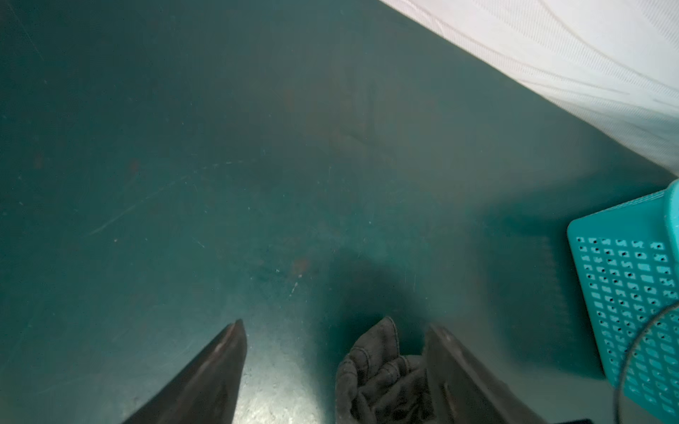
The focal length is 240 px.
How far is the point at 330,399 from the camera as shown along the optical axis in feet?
0.716

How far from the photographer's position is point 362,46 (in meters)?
0.263

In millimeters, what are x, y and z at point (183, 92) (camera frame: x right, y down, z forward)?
(-142, -102, 214)

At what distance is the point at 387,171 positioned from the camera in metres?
0.255

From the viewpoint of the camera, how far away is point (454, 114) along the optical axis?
0.932 feet

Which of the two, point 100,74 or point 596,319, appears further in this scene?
point 596,319

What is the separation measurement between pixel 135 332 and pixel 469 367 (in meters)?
0.236

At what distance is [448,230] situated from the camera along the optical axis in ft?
0.876

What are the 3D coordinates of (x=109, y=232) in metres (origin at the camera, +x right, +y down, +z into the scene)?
(-0.185, 0.015, 0.191)

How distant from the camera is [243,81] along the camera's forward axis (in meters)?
0.228

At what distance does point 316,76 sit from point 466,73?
0.192 m

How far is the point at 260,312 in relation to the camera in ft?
0.695

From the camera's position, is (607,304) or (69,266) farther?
(607,304)

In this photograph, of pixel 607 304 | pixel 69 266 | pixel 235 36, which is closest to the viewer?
pixel 69 266

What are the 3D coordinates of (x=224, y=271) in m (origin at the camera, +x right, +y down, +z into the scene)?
(-0.100, 0.048, 0.208)

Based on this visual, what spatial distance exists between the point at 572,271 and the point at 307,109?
377 mm

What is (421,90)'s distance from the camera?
276mm

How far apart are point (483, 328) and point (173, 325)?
0.989ft

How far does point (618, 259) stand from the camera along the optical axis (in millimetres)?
257

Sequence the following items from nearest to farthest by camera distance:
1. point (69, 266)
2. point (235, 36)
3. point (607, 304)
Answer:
point (69, 266)
point (235, 36)
point (607, 304)

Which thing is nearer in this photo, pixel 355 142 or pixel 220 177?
pixel 220 177

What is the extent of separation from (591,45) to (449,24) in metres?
0.161

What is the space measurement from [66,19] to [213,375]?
0.306 metres
